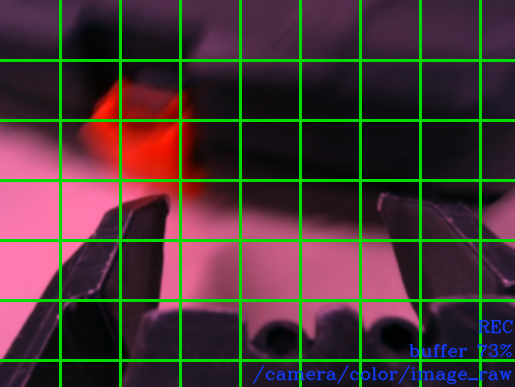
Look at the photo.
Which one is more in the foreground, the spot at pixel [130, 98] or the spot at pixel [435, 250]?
spot at pixel [435, 250]
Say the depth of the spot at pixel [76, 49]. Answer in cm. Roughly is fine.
11
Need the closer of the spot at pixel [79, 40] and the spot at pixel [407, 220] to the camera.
spot at pixel [407, 220]
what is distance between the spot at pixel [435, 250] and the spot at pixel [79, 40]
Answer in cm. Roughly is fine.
11
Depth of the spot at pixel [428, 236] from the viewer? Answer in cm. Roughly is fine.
8
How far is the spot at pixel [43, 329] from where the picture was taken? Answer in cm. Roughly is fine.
5
